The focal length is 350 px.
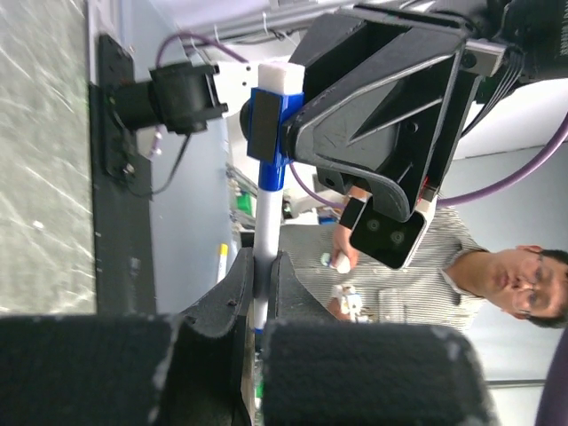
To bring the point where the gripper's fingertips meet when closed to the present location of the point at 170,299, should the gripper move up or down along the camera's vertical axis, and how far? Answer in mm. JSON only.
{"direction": "down", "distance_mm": 118}

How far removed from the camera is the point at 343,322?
34 mm

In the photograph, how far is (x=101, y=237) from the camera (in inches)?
16.45

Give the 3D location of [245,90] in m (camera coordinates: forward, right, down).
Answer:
(0.442, -0.048, -0.158)

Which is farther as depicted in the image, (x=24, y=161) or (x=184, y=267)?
(x=184, y=267)

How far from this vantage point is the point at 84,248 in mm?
392

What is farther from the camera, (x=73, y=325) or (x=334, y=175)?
(x=334, y=175)

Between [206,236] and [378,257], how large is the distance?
0.555 metres

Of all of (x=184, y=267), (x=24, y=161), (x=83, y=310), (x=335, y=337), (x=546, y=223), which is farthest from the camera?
(x=546, y=223)

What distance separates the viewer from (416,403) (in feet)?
0.096

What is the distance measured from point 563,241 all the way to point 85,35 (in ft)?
9.450

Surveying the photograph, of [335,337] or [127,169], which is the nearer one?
[335,337]

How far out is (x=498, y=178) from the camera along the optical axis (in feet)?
8.217

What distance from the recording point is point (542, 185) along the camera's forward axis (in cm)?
242.3

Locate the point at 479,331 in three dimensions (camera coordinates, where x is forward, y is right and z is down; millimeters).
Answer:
(2247, 1285, 758)

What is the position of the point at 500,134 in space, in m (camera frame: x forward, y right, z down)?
(2.206, 1.393, -0.518)

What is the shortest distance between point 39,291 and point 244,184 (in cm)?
72.1

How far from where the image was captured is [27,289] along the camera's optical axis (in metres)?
0.314

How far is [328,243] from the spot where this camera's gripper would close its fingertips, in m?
1.042

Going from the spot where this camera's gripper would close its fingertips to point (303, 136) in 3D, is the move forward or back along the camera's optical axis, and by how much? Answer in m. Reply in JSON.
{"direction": "back", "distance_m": 0.046}

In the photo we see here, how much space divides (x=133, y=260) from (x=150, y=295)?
0.061 meters

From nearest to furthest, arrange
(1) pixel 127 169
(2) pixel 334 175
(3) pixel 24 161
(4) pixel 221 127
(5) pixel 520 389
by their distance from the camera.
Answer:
(2) pixel 334 175
(3) pixel 24 161
(1) pixel 127 169
(4) pixel 221 127
(5) pixel 520 389

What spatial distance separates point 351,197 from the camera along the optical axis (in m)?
0.257

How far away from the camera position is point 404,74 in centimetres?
11.5

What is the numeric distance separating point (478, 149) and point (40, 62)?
266.0 centimetres

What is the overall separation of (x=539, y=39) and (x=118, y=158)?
450 millimetres

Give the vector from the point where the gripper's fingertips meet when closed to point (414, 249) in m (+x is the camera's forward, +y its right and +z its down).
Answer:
(0.085, 0.095, 0.006)
